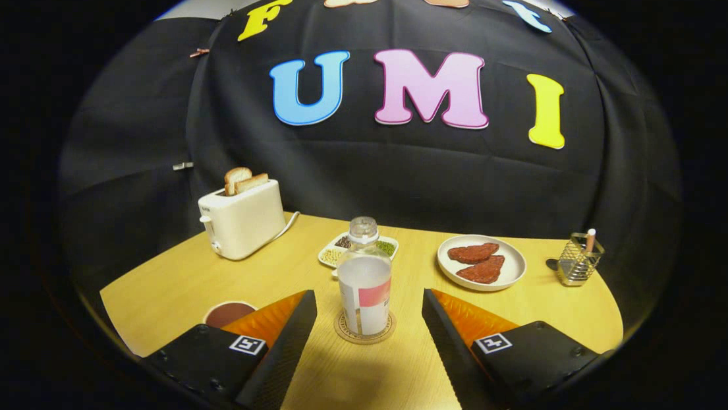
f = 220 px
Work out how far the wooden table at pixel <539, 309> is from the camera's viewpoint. Looking through the camera, the wooden table at pixel <539, 309> is about 23.6 cm away.
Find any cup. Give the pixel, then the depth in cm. <228, 312>, 19.1 cm
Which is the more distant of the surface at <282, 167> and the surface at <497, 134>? Between the surface at <282, 167> and the surface at <497, 134>, the greater distance from the camera belongs to the surface at <282, 167>.
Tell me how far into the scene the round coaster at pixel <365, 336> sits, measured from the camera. Relative to the camera, the round coaster at pixel <365, 336> sits at a depth of 23.7 cm.
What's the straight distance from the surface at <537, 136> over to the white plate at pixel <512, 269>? Going straight from the surface at <537, 136> to the white plate at pixel <512, 269> covers 47.9 cm.
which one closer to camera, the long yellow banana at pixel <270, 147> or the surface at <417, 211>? There isn't a long yellow banana in this view.
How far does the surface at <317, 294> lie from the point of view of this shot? The surface at <317, 294> lies at roughly 33.9 cm from the camera.
